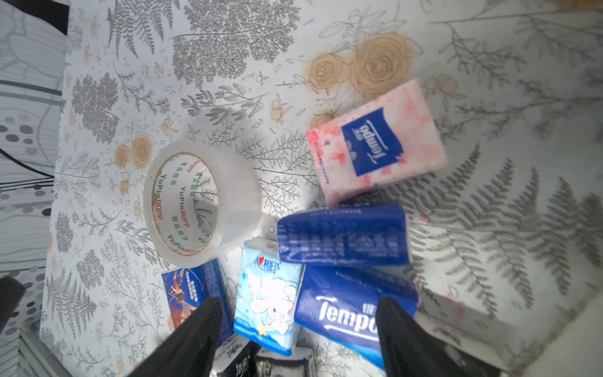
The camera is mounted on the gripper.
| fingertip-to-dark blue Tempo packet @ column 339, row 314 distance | 2.3 inches. |
